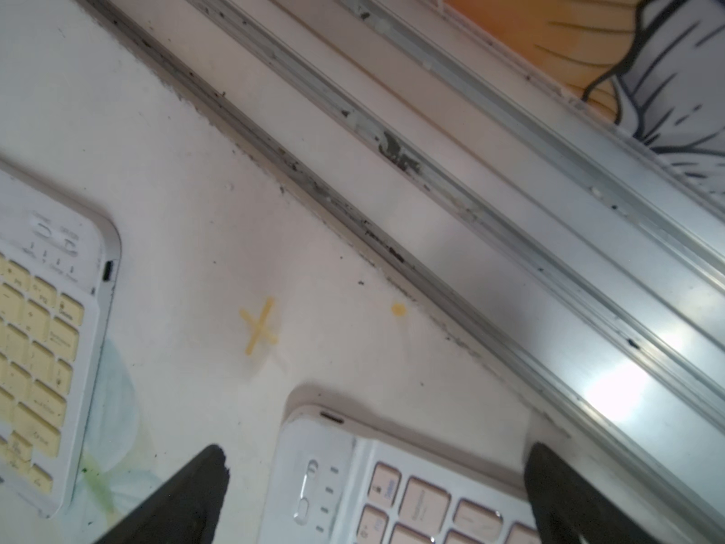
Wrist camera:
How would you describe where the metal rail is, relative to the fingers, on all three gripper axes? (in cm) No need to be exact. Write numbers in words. Right five centimetres, then up five centimetres, then forward four centimetres
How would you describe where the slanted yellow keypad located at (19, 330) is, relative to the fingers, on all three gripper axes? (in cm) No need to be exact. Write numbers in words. Left eighteen centimetres, then up zero centimetres, then forward six centimetres
